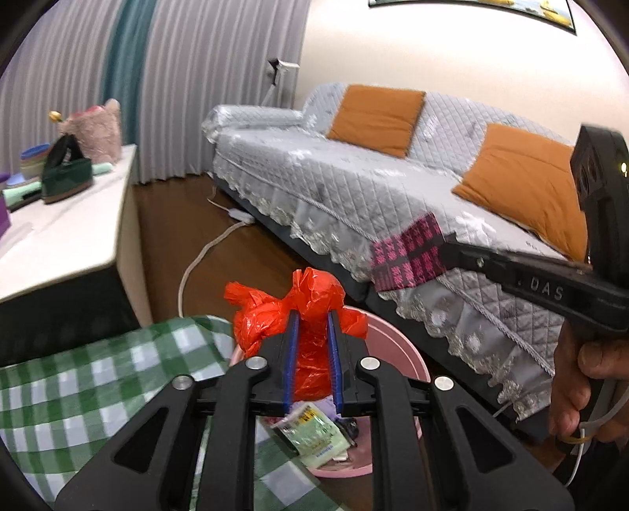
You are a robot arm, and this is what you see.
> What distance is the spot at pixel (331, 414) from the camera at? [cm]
37.1cm.
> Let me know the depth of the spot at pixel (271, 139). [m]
The spot at pixel (271, 139) sits about 0.993m away.
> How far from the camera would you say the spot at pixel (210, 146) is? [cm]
The depth is 178.1cm.
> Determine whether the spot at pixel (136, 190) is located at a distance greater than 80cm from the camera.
Yes
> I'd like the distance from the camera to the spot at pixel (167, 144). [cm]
Estimated at 153.5cm.
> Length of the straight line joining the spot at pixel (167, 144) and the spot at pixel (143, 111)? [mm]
They're about 373mm apart.
